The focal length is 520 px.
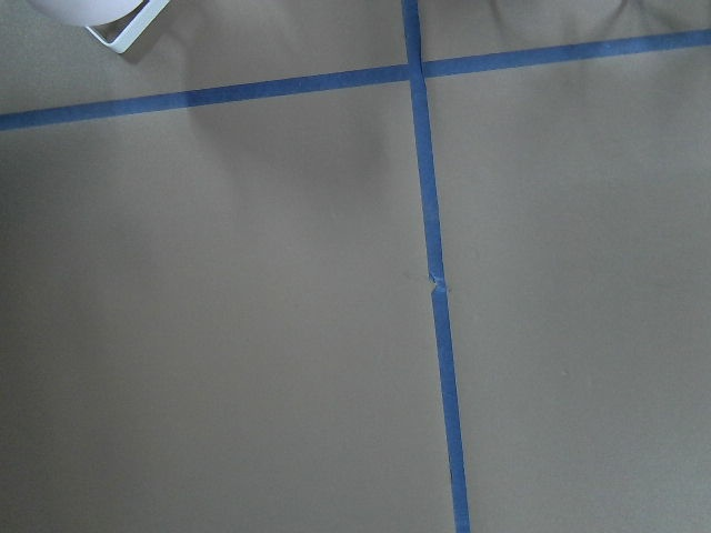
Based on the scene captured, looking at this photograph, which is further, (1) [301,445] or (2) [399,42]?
(1) [301,445]

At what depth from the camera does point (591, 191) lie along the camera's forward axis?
33.0 centimetres

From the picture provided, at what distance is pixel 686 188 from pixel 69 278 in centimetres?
40.3

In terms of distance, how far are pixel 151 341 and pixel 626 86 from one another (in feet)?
1.136

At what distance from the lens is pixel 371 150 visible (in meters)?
0.329

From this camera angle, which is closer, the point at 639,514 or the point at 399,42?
the point at 399,42

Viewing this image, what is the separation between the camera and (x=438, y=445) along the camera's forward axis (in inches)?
13.66

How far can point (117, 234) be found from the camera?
33.7cm

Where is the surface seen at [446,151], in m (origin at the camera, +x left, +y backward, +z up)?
(-0.057, -0.329, 0.075)

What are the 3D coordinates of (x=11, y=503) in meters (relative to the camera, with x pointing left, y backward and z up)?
(0.238, -0.355, -0.162)

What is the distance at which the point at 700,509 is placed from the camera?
34.9 centimetres

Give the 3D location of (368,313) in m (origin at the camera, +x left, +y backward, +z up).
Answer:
(-0.008, -0.339, -0.029)

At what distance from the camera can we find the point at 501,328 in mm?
339

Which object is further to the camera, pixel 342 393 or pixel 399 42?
pixel 342 393

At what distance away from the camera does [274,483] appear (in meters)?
0.351

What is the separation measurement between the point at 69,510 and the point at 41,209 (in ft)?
0.678

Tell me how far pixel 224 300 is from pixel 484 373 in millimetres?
178

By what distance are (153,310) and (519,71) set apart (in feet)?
0.920

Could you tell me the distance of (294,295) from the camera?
33.9cm

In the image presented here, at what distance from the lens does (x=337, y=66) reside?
325mm

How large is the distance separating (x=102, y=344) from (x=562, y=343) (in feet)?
0.998
